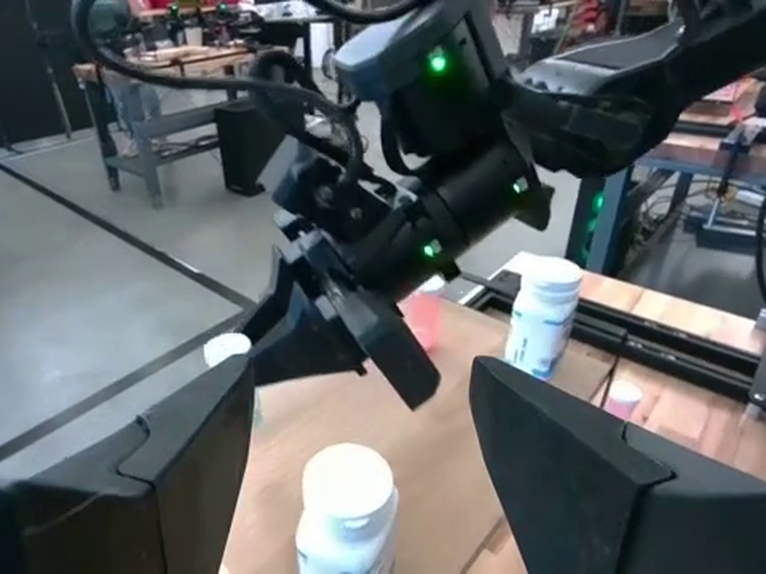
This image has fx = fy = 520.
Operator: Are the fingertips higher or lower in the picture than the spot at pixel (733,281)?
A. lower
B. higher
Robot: A
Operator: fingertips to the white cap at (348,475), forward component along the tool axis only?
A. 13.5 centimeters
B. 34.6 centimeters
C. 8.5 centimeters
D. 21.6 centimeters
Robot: C
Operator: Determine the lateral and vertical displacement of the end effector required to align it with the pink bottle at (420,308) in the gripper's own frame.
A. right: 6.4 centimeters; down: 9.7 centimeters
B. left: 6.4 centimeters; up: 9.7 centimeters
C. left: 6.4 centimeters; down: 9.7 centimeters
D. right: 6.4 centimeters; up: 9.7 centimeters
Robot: A
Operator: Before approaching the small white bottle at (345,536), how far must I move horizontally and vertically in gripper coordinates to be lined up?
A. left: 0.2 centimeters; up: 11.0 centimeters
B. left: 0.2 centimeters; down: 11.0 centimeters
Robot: B
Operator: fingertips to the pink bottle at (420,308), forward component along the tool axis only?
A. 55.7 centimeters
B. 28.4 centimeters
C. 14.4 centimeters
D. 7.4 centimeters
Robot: B
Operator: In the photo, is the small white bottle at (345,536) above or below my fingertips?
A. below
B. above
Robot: A
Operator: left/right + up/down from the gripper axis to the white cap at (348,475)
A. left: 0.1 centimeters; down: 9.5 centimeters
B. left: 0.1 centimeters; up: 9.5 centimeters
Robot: A
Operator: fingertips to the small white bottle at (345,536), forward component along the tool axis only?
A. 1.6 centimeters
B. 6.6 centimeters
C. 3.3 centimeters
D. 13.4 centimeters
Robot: B
